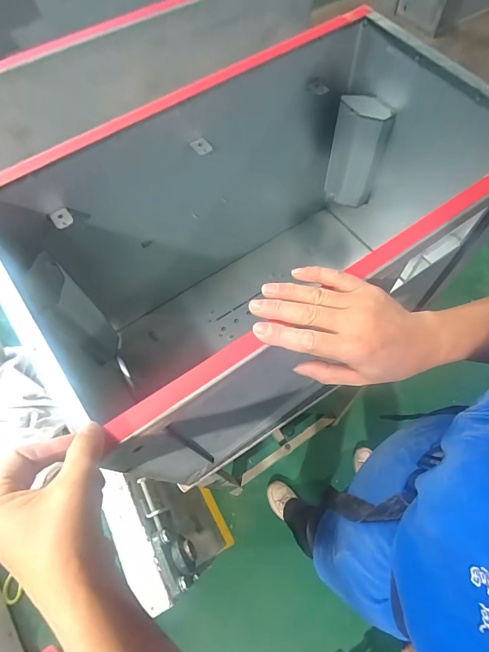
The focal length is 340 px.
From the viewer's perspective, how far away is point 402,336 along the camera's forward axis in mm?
255

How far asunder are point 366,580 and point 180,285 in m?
0.53

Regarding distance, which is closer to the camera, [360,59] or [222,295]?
[360,59]

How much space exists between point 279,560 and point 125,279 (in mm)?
1043

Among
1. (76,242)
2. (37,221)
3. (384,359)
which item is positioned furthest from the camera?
(76,242)

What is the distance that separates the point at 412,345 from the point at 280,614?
3.872 feet

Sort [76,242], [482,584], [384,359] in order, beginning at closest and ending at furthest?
[482,584] → [384,359] → [76,242]

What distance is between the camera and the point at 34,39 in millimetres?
753

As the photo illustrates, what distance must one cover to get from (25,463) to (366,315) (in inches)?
9.71

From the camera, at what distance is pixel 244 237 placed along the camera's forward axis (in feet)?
2.15

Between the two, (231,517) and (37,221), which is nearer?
(37,221)

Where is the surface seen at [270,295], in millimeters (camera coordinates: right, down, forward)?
(22, -21, 275)

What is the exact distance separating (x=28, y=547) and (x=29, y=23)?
0.89m

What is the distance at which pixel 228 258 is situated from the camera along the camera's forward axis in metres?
0.67

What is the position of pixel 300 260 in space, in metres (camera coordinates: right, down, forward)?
(0.117, -0.124, 0.706)

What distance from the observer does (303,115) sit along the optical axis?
1.790 feet

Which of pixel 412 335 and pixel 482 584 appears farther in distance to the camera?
pixel 412 335

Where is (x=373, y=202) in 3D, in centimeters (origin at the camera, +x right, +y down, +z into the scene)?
(22.8, -20.7, 61.8)

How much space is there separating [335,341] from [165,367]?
0.41 metres

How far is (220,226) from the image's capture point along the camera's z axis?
602 millimetres

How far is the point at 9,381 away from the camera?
0.53 metres

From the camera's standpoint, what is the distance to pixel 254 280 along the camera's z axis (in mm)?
662

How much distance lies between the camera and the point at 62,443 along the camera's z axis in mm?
217
